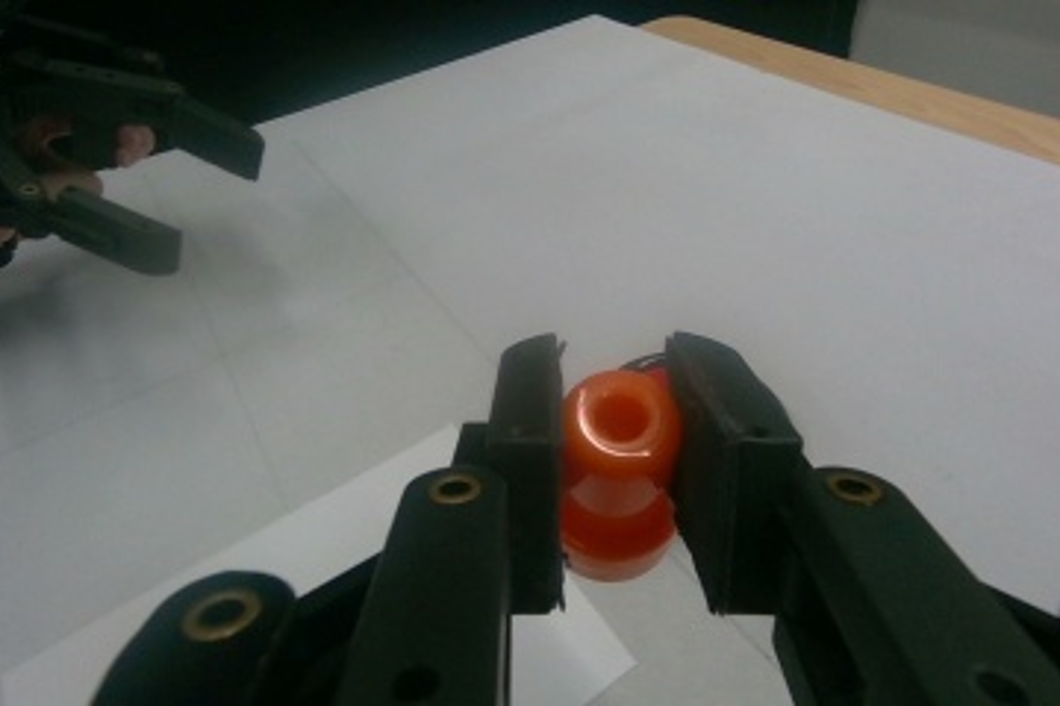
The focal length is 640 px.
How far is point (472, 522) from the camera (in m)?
0.065
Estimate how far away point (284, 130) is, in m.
0.448
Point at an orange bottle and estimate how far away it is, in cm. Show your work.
Location: (622, 419)
Edge pixels: (621, 372), (621, 578)
Size in the image = 578 - 372 = 206 px
Actual size ~ 3.2 cm
Distance from the camera = focal length * actual size / size in the image = 640 * 3.2 / 206 = 9.9 cm
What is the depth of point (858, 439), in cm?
21.6
